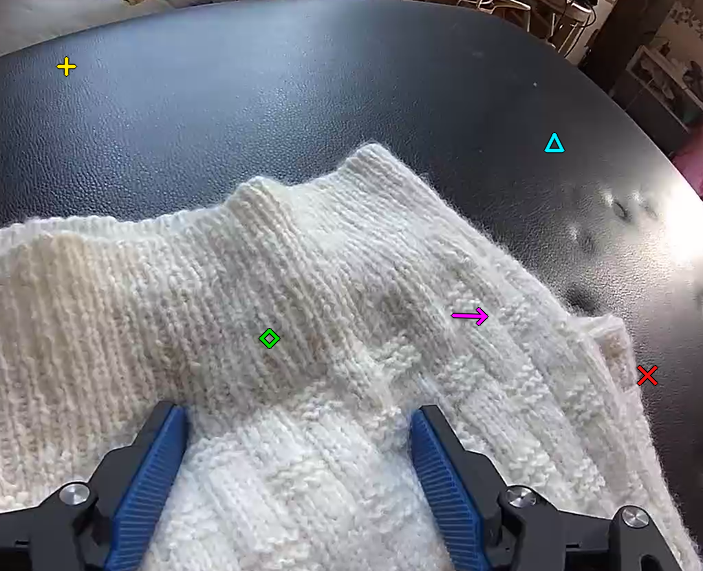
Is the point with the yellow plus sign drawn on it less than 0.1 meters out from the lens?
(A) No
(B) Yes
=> (A)
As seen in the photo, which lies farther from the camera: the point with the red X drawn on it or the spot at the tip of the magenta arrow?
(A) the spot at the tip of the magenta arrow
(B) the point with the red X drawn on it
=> (B)
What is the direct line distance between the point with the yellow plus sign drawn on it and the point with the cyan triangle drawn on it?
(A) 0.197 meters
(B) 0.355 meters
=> (B)
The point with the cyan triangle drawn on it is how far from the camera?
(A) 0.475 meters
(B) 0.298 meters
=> (B)
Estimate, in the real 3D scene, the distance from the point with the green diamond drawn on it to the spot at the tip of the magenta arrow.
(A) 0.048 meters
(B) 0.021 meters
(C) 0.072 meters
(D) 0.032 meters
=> (C)
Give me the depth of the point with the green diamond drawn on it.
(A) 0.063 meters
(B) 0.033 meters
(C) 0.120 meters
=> (C)
